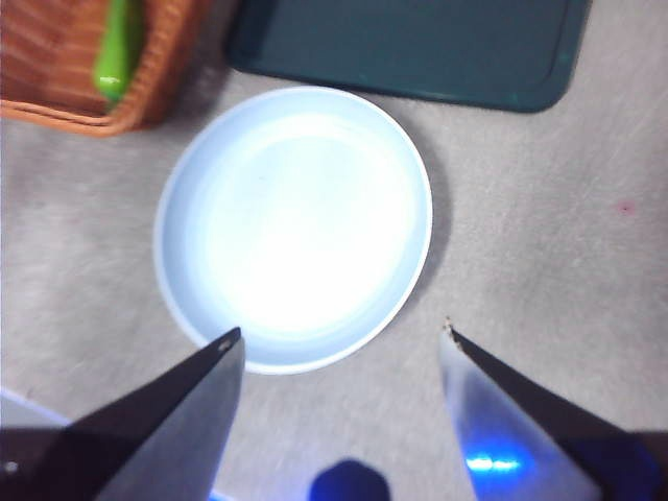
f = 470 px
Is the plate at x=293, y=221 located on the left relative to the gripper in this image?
Yes.
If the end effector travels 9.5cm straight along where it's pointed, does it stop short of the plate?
Yes.
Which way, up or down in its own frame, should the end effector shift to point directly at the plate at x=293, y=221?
Down.
